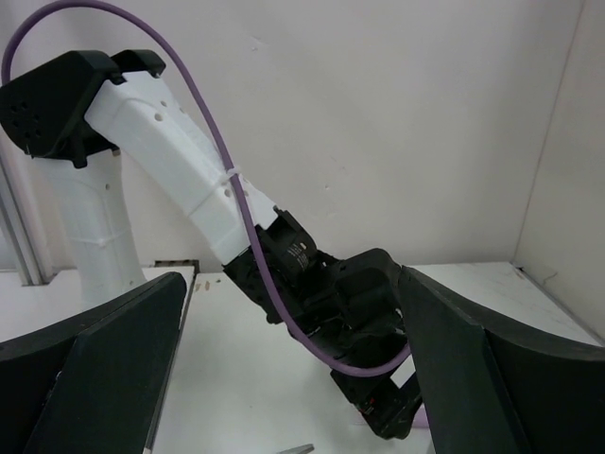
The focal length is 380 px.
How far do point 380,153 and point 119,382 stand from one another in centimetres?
70.9

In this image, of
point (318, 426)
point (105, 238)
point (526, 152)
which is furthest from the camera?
point (526, 152)

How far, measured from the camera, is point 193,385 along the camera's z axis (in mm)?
526

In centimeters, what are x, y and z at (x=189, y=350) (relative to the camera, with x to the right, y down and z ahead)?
(-18.0, 19.0, 58.4)

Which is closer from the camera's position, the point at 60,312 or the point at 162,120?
the point at 162,120

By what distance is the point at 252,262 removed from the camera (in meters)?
0.33

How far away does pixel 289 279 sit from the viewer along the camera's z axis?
32.6cm

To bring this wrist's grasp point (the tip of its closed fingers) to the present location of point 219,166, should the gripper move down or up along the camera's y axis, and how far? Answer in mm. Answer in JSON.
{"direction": "up", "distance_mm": 75}

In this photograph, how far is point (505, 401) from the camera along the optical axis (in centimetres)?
7.0

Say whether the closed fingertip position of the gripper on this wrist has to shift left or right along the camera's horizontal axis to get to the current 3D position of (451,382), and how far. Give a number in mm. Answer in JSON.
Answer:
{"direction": "right", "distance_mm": 44}

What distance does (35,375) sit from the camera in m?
0.07

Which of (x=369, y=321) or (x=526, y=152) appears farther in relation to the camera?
(x=526, y=152)

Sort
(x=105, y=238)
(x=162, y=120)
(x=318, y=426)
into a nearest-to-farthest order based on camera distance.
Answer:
(x=162, y=120) → (x=105, y=238) → (x=318, y=426)

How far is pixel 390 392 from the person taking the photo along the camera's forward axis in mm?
389

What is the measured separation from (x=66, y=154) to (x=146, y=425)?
1.018 ft

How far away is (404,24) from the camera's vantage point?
2.158 ft

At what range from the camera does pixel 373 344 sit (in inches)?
14.28

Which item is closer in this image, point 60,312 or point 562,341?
point 562,341

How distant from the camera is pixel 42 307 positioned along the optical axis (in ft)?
2.16

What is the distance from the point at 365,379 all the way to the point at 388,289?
13.2 centimetres

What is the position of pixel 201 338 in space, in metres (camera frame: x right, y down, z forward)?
(-0.167, 0.177, 0.608)

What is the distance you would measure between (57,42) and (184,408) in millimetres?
616

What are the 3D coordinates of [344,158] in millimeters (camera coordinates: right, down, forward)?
(80, -142, 746)

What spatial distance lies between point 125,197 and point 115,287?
1.228 ft

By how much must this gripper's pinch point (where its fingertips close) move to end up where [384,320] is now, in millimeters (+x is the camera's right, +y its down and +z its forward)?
(73, 57, 166)

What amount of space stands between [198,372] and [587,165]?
0.76 metres

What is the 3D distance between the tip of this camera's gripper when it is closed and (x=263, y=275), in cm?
17.0
